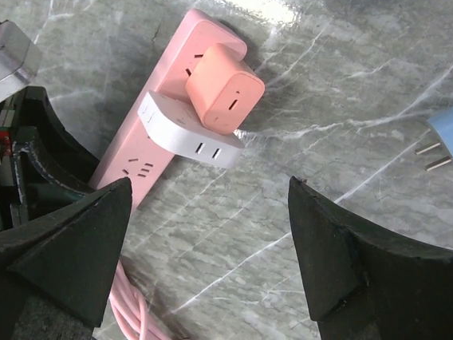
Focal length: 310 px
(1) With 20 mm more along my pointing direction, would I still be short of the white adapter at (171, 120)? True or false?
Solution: true
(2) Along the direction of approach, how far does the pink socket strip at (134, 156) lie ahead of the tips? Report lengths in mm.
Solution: 69 mm
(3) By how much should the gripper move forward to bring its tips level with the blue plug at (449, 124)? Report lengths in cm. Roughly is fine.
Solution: 5 cm
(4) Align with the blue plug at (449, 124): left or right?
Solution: right
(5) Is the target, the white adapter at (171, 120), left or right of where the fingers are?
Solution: left
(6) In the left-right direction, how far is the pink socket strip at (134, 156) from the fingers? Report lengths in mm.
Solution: 61 mm to the left
